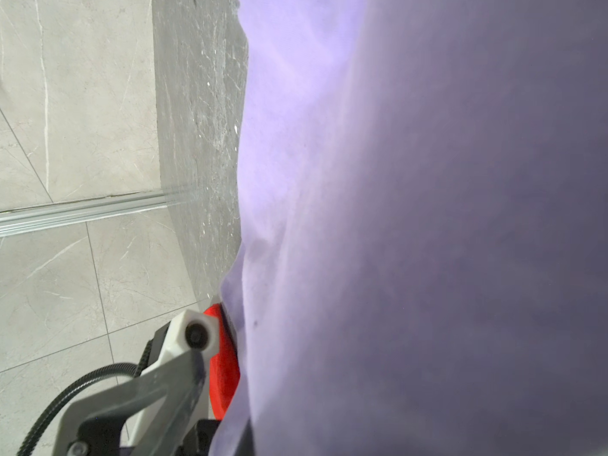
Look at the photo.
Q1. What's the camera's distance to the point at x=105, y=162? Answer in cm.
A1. around 62.0 centimeters

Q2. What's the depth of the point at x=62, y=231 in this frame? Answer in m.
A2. around 0.664 meters

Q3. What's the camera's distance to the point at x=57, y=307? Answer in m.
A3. around 0.600 meters

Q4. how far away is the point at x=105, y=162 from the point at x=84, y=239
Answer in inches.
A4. around 7.3 inches

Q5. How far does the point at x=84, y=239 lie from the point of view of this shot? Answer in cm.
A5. around 67.3 centimeters

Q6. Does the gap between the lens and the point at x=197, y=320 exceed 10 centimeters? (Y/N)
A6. Y

